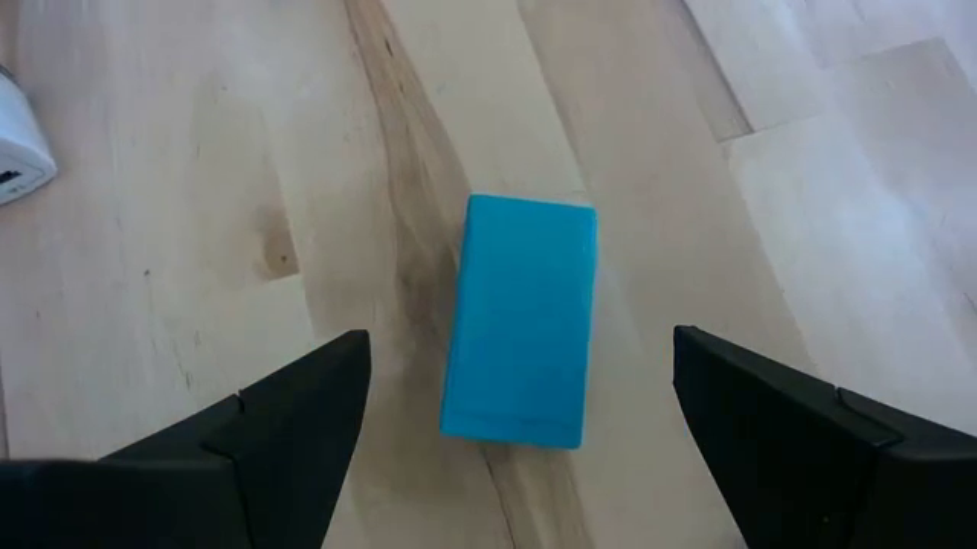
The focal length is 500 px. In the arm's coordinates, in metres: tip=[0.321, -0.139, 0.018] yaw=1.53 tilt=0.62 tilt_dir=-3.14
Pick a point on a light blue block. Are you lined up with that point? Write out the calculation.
Light blue block: pixel (522, 322)
Spot straight below the gripper: (529, 361)
Gap right in the picture ≈ -0.001 m
Gap up in the picture ≈ 0.010 m
Picture right, in the arm's axes = (cos(yaw), sin(yaw)) = (cos(1.53), sin(1.53)) = (0.041, 0.999)
Picture up, in the arm's axes = (-sin(yaw), cos(yaw)) = (-0.999, 0.041)
Move = gap right · picture right + gap up · picture up = -0.001 · (0.041, 0.999) + 0.010 · (-0.999, 0.041) = (-0.010, -0.001) m
New position = tip + move = (0.321, -0.139) + (-0.010, -0.001) = (0.311, -0.140) m
Distance to move = √((-0.010)² + (-0.001)²) = 0.010 m
Lined up (within 0.02 m)? 0.010 < 0.02, so yes
